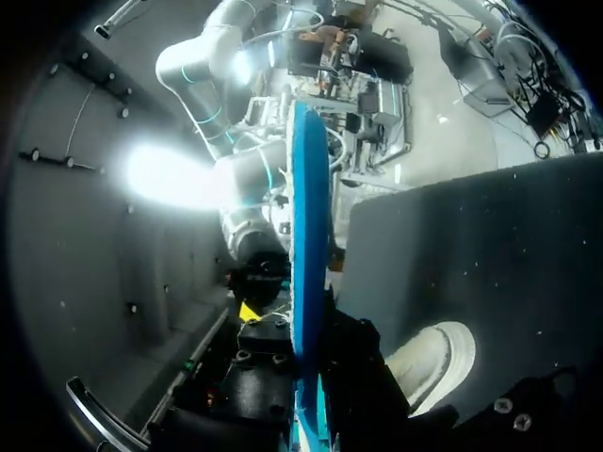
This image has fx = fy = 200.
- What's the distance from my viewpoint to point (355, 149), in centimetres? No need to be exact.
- 301 centimetres
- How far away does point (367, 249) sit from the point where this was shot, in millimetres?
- 498 millimetres
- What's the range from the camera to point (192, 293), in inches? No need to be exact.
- 152 inches
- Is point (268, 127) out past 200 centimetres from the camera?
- no
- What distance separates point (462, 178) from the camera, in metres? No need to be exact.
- 0.19 metres
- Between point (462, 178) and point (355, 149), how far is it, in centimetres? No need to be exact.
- 317 centimetres
